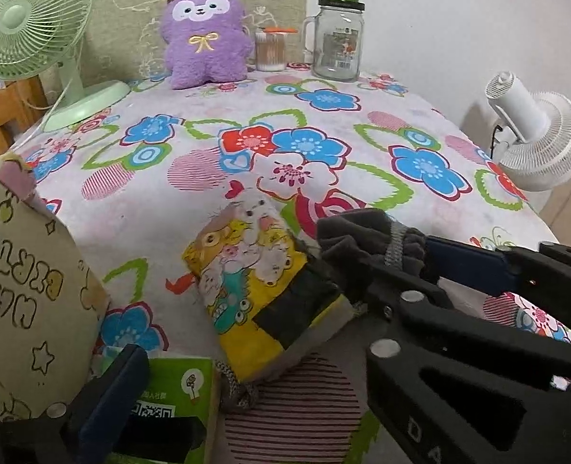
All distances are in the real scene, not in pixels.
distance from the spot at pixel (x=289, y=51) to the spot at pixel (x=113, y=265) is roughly 0.522 metres
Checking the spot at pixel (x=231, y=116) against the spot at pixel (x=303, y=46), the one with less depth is the spot at pixel (x=231, y=116).
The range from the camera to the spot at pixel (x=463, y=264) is 0.117 metres.
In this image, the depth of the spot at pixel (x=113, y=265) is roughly 0.154 metres.
